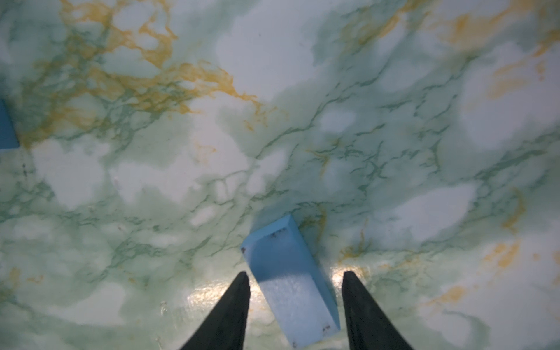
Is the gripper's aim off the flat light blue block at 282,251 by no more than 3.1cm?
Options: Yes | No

Yes

